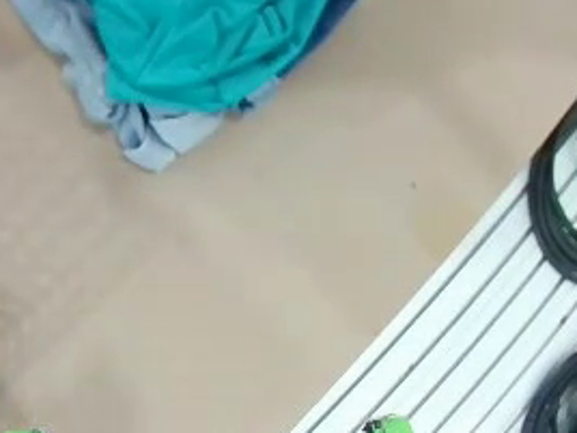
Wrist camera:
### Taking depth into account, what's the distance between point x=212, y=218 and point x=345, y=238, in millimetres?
88 millimeters

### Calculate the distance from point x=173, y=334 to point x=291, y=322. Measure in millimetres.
76 millimeters

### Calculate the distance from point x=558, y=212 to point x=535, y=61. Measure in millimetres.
200 millimeters

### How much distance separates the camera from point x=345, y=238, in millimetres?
508 millimeters

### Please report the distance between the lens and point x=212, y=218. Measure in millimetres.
485 millimeters

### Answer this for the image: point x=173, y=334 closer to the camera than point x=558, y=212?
Yes

